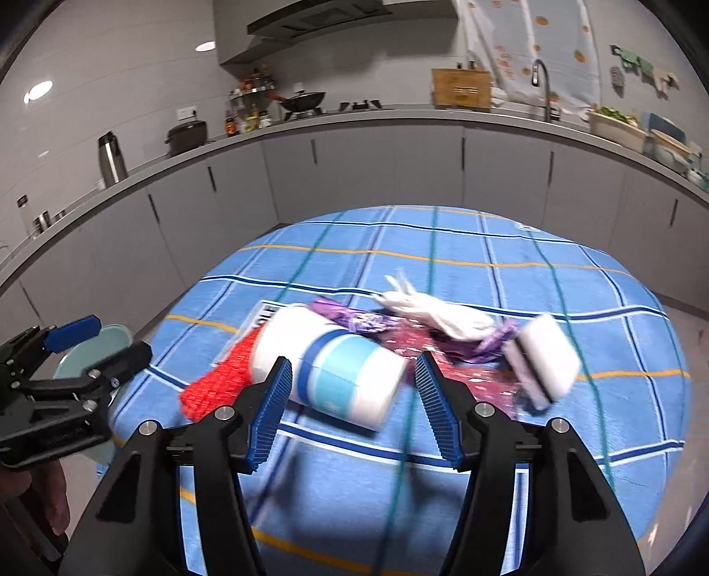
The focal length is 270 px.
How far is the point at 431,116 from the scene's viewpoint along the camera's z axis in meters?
1.028

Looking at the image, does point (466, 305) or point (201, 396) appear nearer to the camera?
point (201, 396)

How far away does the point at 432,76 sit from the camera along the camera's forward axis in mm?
1208

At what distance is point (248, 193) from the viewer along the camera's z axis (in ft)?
5.151

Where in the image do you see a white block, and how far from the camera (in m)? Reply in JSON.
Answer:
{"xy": [545, 359], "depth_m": 0.145}

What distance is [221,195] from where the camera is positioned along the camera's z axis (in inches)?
54.93

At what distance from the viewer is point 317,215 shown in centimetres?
170.4

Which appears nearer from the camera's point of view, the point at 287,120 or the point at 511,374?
the point at 511,374

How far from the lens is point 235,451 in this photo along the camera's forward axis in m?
0.062

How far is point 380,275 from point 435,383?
0.717 ft

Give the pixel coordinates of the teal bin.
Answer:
(114, 332)

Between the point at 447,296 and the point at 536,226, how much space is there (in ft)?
3.922

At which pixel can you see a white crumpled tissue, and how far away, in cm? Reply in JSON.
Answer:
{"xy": [438, 310], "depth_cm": 20.3}

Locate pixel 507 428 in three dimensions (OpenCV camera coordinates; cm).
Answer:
(4.7, 4.1, 6.4)

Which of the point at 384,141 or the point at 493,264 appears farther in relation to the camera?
the point at 384,141

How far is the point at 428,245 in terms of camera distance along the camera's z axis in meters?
0.351

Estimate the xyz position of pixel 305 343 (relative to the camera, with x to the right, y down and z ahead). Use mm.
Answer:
(-28, 32, 162)

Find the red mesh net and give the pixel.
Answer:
(221, 381)

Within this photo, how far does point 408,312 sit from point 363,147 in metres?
1.317

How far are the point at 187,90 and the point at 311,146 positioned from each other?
46.40 inches

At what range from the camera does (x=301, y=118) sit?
4.973 ft
